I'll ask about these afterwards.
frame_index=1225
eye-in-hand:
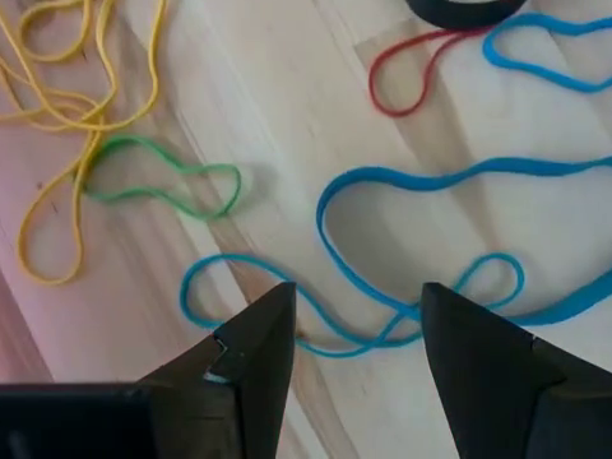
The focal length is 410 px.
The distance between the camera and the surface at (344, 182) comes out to 18 cm.
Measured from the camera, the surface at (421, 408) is 17 cm away.
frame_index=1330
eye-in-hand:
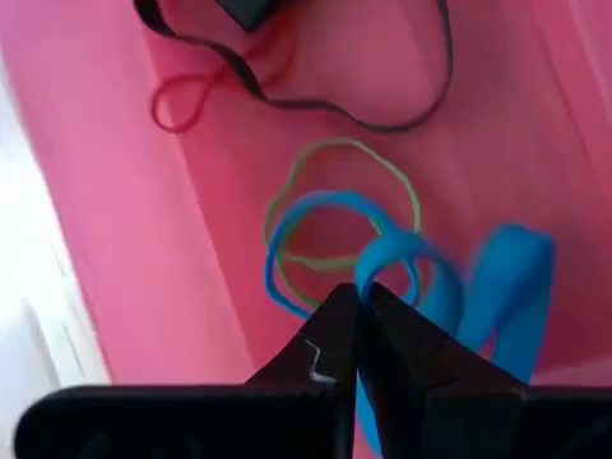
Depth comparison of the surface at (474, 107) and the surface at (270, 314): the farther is the surface at (270, 314).
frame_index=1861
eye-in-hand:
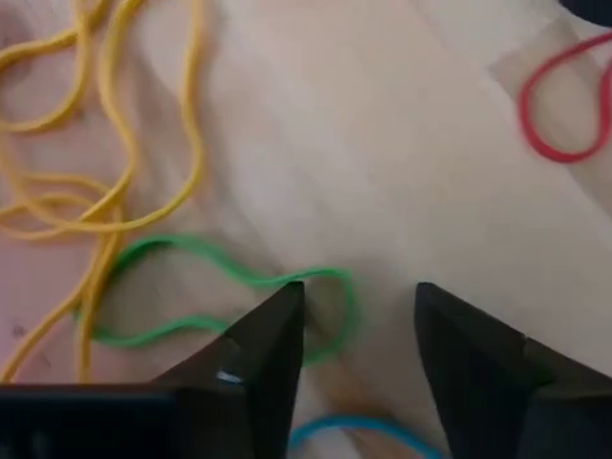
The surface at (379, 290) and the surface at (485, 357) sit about 5 cm from each other.
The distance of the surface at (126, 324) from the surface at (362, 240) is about 7 cm.
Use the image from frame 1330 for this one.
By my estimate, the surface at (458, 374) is 6 cm from the camera.
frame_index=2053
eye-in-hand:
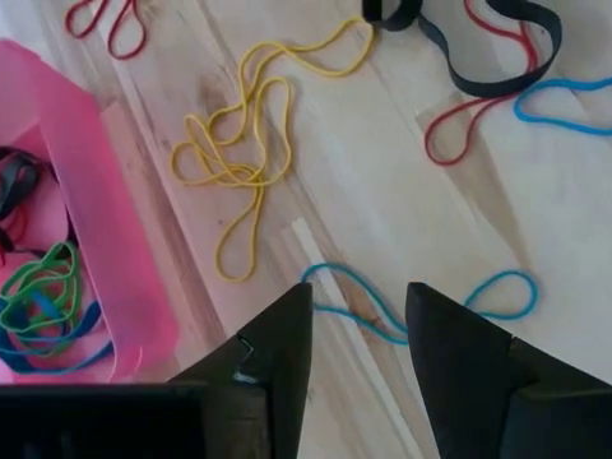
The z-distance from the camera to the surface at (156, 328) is 28 cm.
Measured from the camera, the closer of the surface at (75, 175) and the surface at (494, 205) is the surface at (494, 205).
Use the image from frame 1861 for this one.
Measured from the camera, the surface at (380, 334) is 11 cm away.
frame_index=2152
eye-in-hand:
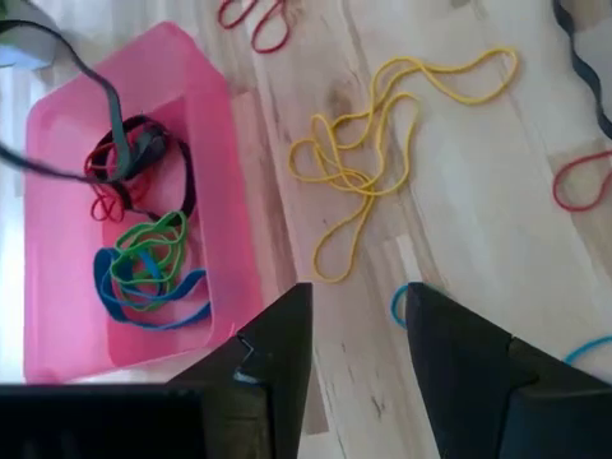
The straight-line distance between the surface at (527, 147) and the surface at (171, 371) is 32 cm.
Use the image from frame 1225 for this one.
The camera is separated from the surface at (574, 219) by 18 cm.
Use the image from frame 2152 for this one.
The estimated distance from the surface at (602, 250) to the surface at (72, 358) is 41 cm.
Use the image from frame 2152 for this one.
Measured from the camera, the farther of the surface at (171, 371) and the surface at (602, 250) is the surface at (171, 371).
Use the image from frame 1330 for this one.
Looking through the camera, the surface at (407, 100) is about 16 cm away.
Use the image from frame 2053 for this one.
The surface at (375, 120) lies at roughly 27 cm from the camera.
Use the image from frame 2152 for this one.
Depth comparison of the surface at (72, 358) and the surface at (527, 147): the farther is the surface at (72, 358).
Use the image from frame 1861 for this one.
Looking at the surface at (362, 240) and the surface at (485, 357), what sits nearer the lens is the surface at (485, 357).
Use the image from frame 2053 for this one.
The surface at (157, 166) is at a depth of 33 cm.
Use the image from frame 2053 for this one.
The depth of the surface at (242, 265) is 29 cm.
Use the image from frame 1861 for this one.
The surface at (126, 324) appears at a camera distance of 11 cm.
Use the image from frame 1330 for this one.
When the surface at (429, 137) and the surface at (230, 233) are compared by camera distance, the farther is the surface at (230, 233).
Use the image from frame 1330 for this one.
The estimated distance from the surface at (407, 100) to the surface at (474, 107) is 3 cm.
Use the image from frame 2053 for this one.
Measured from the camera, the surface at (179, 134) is 32 cm away.
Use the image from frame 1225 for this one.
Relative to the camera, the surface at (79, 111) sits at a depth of 19 cm.
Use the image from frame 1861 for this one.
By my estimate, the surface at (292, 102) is 12 cm from the camera.
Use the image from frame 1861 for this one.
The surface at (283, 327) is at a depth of 8 cm.
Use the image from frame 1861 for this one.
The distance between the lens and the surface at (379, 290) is 11 cm.
